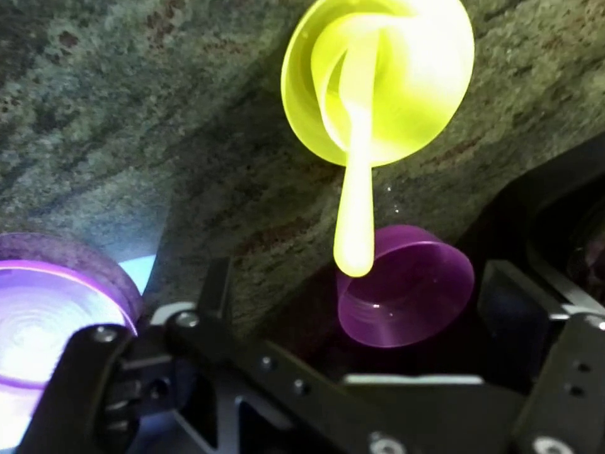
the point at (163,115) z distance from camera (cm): 32
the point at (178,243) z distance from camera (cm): 38
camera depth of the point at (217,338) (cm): 11
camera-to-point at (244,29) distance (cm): 30
